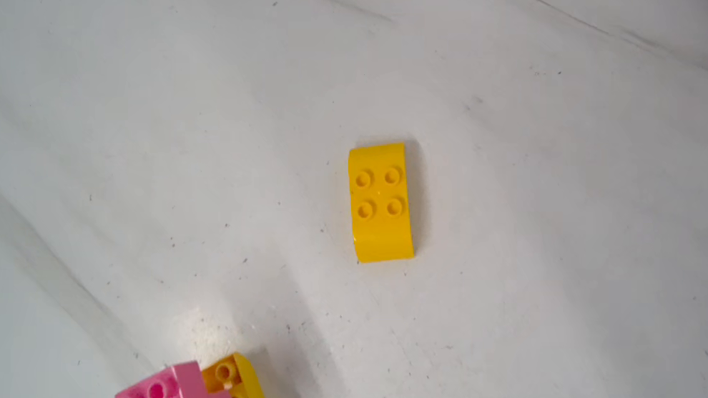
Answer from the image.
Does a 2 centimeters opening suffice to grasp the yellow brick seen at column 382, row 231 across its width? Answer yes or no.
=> No.
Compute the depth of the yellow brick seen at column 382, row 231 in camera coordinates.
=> Roughly 26.0 centimeters.
